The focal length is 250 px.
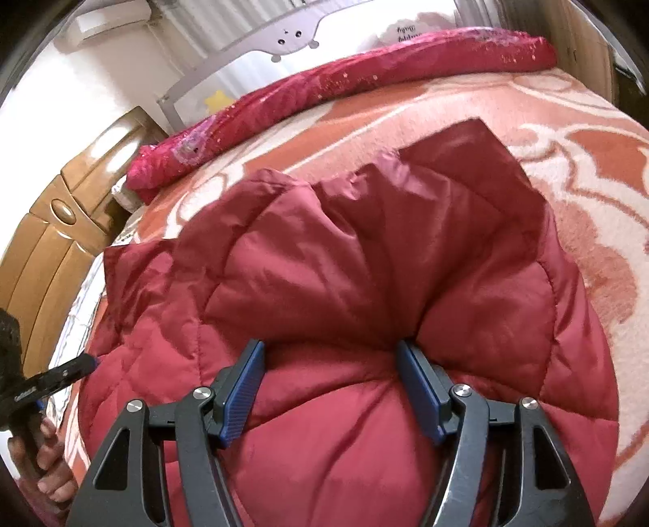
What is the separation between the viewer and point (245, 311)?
0.411 ft

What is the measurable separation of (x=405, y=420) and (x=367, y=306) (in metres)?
0.054

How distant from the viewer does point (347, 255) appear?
0.380ft

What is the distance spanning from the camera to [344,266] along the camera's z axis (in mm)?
116

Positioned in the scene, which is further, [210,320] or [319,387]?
[210,320]

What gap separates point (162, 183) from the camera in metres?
0.834

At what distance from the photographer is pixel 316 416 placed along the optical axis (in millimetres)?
93

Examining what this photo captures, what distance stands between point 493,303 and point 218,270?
0.499 feet

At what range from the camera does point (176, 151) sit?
753 mm

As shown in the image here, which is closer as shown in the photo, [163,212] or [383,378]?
[383,378]

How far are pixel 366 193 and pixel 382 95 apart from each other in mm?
550

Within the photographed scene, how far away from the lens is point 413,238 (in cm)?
10.8

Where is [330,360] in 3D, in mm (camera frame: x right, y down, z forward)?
(1, 39, 114)

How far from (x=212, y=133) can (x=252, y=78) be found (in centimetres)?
69.0

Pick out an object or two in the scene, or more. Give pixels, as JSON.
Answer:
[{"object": "wooden headboard", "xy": [53, 227]}]

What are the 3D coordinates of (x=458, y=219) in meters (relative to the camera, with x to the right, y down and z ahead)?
(0.060, -0.027, 0.103)

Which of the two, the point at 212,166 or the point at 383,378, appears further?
the point at 212,166

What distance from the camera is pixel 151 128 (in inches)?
43.26
